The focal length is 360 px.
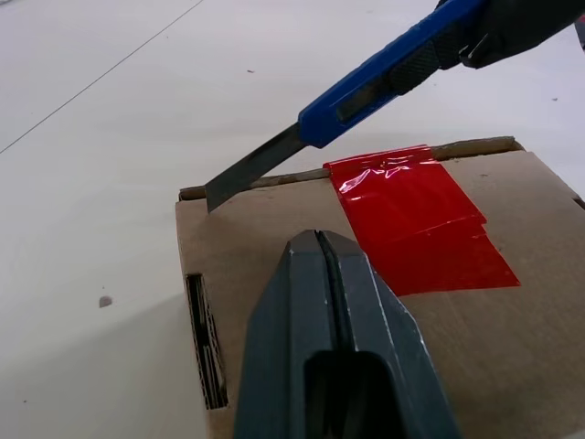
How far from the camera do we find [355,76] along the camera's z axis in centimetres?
10.9

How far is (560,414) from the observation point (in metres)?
0.076

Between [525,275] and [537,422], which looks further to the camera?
[525,275]

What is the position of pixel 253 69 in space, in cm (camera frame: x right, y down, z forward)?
(-2.9, -11.4, 27.2)

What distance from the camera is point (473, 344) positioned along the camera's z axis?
0.290 ft

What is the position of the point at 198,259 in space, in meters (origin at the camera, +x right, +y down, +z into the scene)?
(-0.027, 0.011, 0.103)

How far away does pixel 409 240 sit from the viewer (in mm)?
111

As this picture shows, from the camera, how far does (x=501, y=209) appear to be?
0.394ft

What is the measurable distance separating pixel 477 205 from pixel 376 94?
51 mm

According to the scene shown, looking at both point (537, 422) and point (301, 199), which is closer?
point (537, 422)

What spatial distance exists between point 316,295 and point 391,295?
0.014m

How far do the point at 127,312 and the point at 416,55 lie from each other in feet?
0.465

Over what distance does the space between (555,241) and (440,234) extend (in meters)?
0.037

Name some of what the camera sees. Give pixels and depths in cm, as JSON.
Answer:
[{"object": "blue cutter", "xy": [384, 77], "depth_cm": 10.6}]

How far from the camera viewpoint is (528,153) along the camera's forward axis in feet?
0.466

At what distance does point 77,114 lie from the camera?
0.228m

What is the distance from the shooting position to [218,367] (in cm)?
8.3

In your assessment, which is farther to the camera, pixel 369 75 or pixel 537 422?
pixel 369 75
